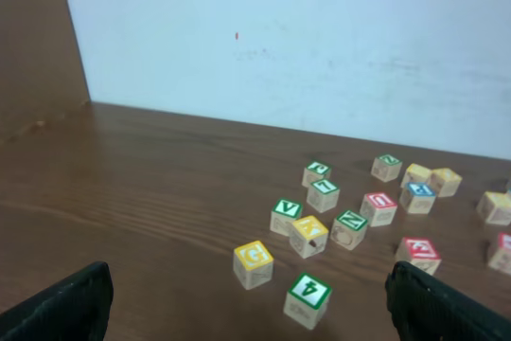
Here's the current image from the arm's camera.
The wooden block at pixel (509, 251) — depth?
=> 12.7 inches
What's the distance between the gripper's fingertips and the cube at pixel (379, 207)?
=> 12.7 inches
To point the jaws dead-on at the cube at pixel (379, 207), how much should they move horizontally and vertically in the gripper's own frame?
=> Right 6.3 inches, down 5.2 inches
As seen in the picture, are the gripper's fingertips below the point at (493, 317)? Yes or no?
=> No
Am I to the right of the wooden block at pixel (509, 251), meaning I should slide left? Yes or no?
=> No
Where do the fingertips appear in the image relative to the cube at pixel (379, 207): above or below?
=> Below
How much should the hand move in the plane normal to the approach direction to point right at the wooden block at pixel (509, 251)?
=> Right 10.9 inches, down 5.7 inches
